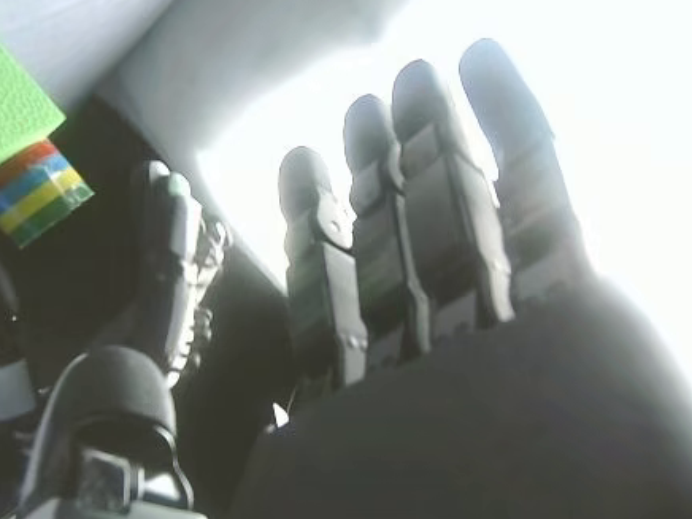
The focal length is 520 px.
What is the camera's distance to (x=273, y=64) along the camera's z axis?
48.8cm

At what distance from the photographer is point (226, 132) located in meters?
0.545

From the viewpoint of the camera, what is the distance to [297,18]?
1.497 feet

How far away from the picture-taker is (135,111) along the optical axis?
0.566m

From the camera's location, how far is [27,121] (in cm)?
26.3
